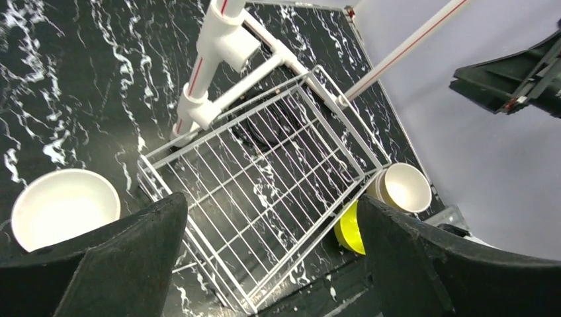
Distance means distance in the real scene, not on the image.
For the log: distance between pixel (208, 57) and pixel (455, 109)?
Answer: I get 740 millimetres.
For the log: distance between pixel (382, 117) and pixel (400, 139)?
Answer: I get 85 millimetres.
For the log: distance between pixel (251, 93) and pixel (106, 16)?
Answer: I get 326 millimetres.
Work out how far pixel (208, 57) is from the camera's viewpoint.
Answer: Maybe 308 millimetres.
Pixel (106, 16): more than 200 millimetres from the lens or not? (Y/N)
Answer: Y
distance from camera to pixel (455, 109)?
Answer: Its depth is about 781 millimetres.
